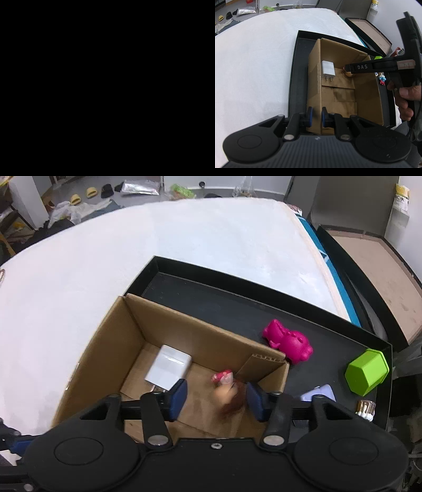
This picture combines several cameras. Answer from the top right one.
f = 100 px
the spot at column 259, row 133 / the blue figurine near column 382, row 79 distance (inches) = 17.6
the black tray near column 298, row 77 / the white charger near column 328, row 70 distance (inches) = 3.4
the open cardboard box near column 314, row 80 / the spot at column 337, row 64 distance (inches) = 5.4
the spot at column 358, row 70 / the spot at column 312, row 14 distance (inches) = 16.5
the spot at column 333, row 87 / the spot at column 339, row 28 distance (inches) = 12.9
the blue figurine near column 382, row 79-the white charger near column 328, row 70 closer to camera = white charger
